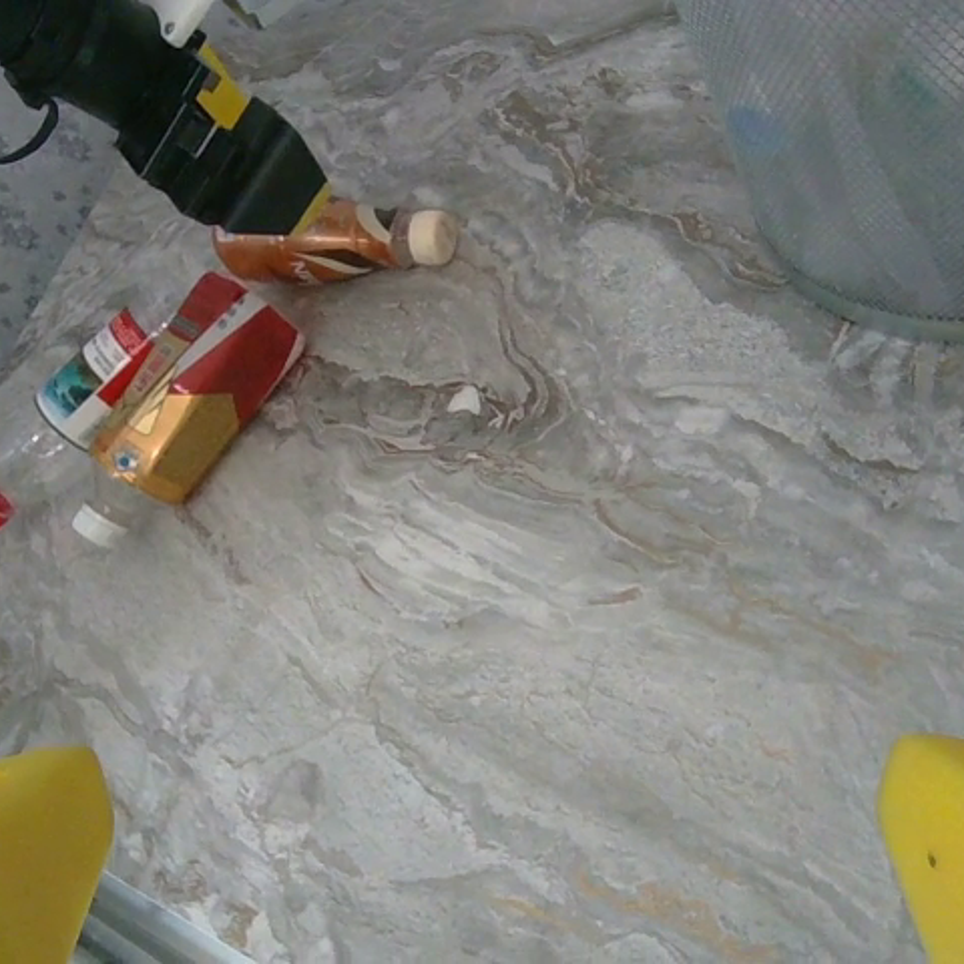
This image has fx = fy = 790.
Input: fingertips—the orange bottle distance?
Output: Approx. 44 cm.
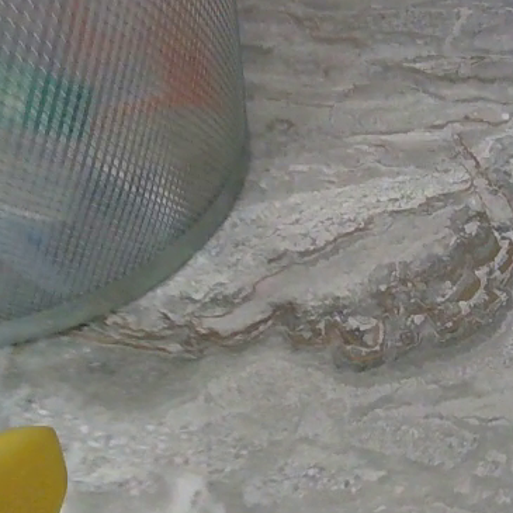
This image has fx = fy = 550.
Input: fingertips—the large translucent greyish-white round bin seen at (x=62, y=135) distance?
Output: Approx. 14 cm.
